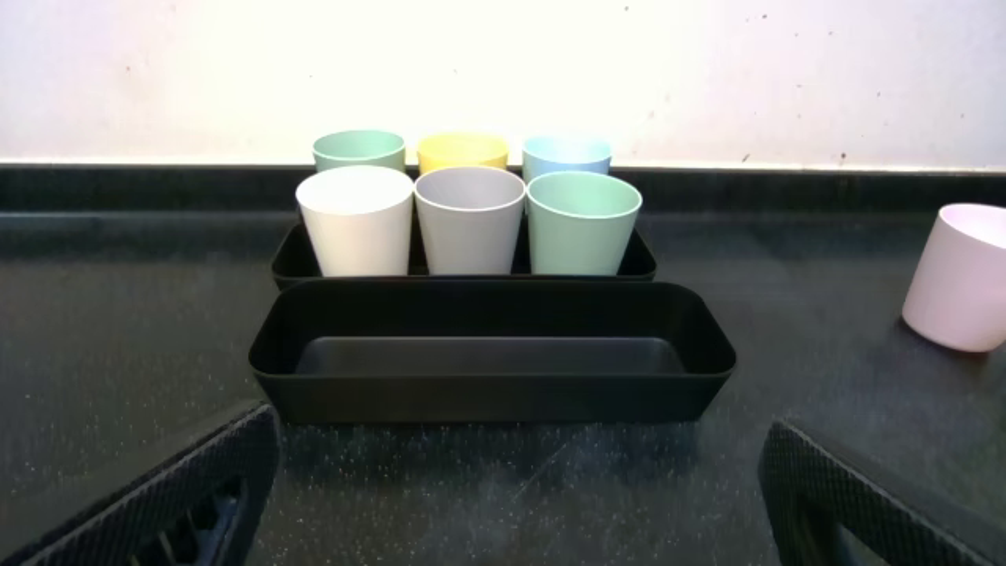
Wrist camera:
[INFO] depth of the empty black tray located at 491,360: 34.0 cm
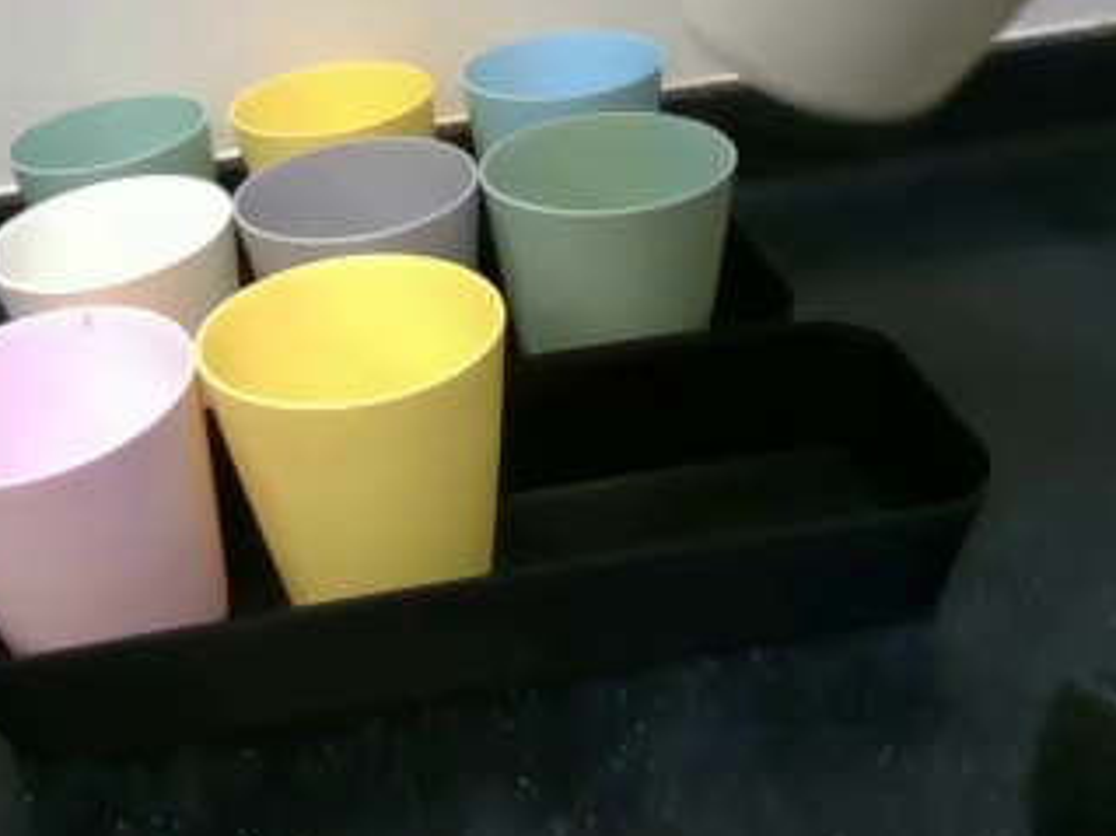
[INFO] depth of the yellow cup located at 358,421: 25.1 cm
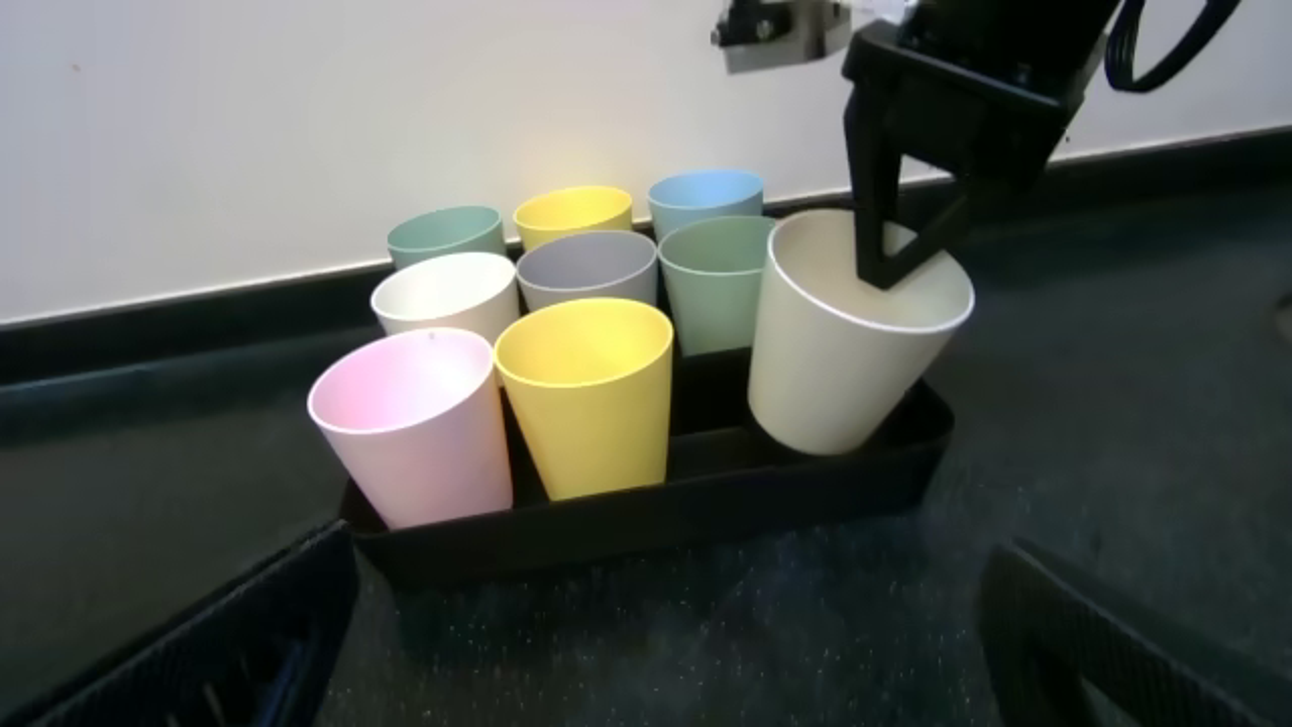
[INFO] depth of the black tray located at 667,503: 27.5 cm
